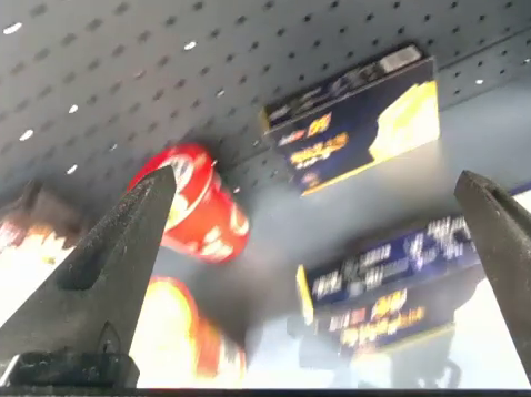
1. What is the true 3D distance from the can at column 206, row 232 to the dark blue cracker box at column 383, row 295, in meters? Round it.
0.19 m
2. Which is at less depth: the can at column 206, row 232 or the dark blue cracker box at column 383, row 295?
the dark blue cracker box
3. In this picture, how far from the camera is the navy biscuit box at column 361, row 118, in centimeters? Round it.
35 cm
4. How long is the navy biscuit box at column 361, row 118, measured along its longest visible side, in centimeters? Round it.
16 cm
